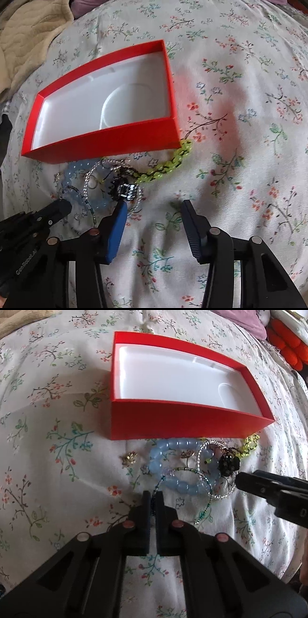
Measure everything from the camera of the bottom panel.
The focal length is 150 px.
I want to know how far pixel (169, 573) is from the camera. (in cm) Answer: 11.1cm
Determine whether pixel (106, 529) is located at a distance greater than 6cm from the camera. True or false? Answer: True
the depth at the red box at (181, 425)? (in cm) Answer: 11.9cm
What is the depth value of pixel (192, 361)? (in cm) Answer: 13.2cm
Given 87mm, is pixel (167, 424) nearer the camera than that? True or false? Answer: False
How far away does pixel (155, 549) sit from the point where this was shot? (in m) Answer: 0.114m
